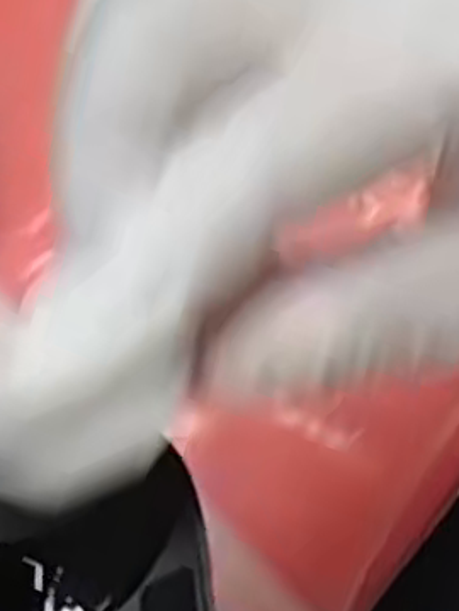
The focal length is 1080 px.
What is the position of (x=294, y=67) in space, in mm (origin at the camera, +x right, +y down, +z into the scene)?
(9, -31, 140)

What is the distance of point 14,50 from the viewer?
13.58 inches

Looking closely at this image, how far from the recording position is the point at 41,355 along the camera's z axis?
0.136 meters

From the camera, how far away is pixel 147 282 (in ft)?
0.438

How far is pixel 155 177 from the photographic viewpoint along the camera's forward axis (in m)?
0.138

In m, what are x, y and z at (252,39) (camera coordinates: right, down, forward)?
(0.003, -0.035, 0.142)

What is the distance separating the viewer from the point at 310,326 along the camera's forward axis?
0.489 feet

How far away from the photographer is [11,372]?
0.447 feet

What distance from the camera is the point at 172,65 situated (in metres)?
0.142

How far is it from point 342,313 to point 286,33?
0.127 feet

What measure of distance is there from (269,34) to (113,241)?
3.5 cm

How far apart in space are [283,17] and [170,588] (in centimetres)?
8.2

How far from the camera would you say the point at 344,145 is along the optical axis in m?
0.132

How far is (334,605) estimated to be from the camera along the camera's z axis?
0.952 ft

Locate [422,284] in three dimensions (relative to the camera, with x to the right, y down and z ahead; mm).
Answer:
(27, -3, 151)
